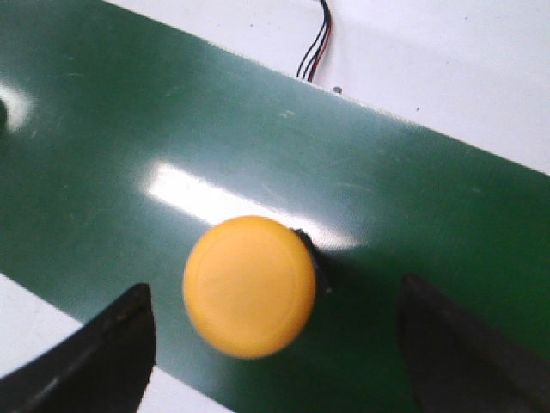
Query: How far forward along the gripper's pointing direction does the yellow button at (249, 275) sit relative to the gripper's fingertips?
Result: I'd say 10 mm.
